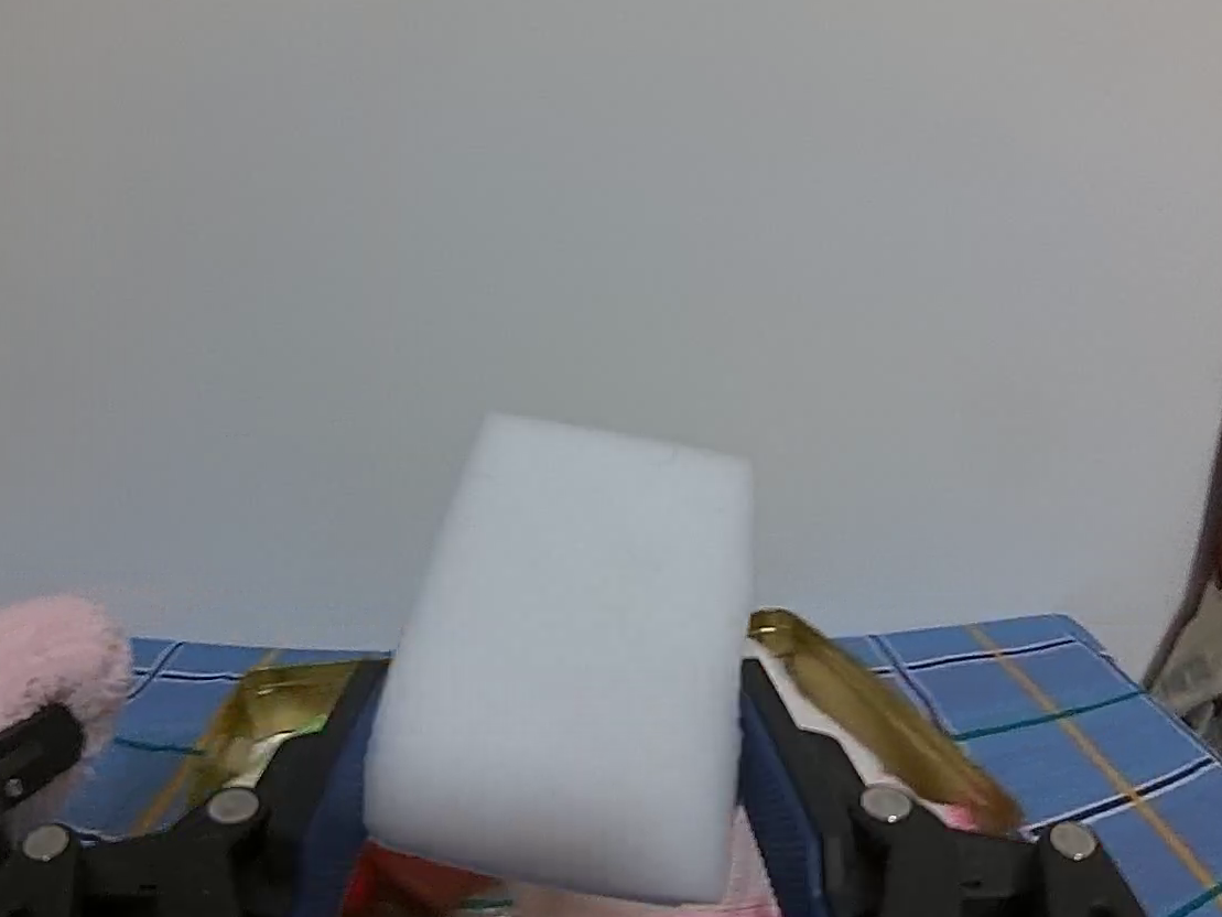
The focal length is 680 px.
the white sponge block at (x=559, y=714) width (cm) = 5.4
